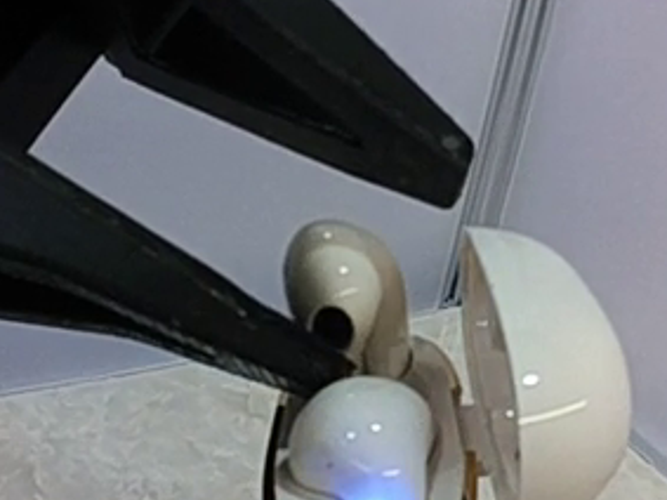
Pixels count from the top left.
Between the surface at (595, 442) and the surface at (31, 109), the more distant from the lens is the surface at (31, 109).
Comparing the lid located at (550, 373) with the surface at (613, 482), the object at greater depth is the surface at (613, 482).
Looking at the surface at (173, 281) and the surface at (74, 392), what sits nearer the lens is the surface at (173, 281).
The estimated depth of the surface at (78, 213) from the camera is 0.08 m.
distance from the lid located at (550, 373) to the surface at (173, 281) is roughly 0.04 m
